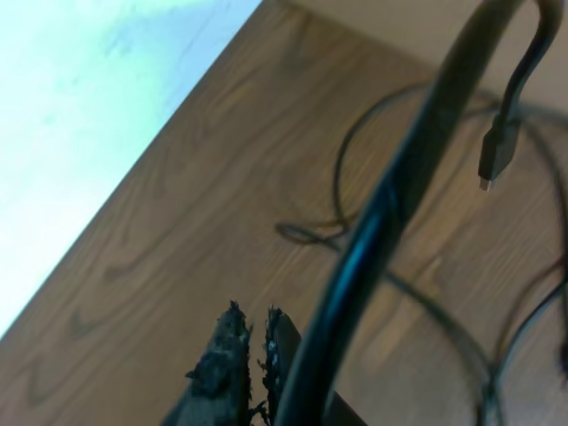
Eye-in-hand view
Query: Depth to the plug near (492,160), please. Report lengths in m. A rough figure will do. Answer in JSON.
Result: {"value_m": 0.36}
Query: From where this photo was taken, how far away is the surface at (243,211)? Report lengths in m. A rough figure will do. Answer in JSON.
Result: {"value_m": 0.41}
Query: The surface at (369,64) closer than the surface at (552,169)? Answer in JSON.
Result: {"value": false}
